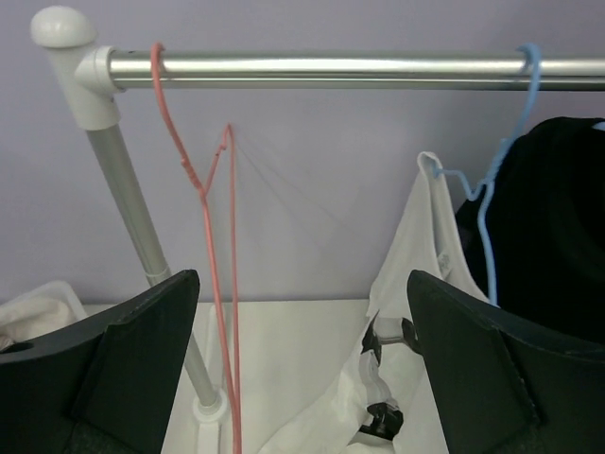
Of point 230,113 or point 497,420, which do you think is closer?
point 497,420

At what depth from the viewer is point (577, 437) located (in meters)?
0.061

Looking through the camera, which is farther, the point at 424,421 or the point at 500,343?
the point at 424,421

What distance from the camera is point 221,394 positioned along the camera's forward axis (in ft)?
1.899

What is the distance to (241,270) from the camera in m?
0.670

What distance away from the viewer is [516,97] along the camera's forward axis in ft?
1.440

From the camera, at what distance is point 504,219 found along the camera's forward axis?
1.497 feet

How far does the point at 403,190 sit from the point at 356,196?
6.7cm

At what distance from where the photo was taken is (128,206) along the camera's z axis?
0.892 feet

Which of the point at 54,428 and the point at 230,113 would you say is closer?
the point at 54,428

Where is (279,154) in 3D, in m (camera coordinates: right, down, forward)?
(-0.036, -0.101, 0.491)

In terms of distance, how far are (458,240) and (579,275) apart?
0.439 feet

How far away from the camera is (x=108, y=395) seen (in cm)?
8.2

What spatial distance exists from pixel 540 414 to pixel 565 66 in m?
0.196

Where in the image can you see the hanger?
(232, 236)

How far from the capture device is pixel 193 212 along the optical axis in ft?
1.861

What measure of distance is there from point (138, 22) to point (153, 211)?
0.891 feet

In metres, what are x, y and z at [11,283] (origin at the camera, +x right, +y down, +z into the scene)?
(-0.565, 0.100, 0.702)
